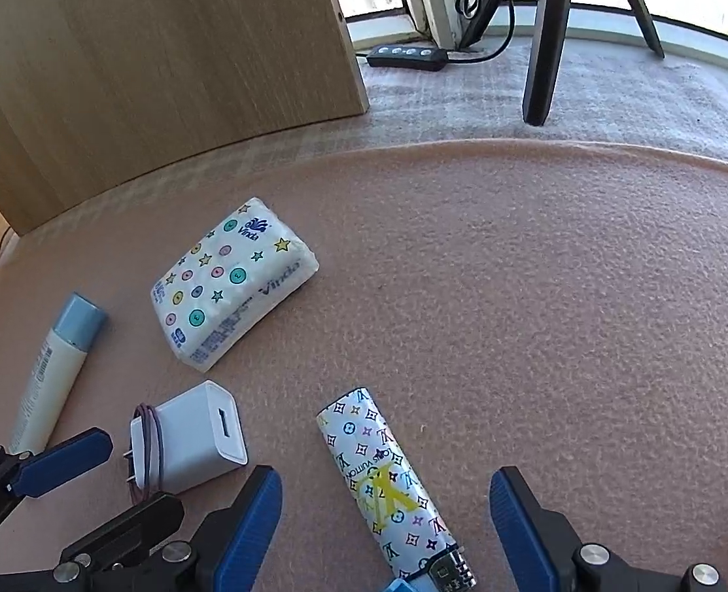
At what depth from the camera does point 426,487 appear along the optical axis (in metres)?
0.12

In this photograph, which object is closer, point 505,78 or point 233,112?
point 505,78

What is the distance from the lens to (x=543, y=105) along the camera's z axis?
20.6 centimetres

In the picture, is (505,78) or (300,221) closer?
(300,221)

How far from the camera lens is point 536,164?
0.19 m

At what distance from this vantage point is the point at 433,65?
27.6 centimetres

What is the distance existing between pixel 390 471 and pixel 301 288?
99 mm

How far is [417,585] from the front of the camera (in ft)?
0.33

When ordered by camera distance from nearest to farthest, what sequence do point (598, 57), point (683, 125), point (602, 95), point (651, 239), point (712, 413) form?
point (712, 413) < point (651, 239) < point (683, 125) < point (602, 95) < point (598, 57)

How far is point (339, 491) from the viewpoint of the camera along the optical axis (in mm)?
133

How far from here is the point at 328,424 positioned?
0.14m

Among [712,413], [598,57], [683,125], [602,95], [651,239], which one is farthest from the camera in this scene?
[598,57]

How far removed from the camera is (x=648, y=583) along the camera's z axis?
0.05 metres

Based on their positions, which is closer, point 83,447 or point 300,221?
point 83,447

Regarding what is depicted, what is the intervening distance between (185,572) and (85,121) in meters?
0.40

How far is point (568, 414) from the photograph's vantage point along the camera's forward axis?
123mm

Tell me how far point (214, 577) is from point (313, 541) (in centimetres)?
7.4

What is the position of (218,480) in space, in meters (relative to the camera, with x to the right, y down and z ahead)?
(-0.063, 0.075, 0.149)

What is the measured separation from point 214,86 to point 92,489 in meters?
0.28

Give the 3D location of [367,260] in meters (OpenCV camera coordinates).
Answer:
(0.001, -0.017, 0.187)

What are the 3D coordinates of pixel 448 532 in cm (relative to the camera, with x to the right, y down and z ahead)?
(2.6, 7.3, 10.8)

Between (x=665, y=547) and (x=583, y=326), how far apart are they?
0.292 ft
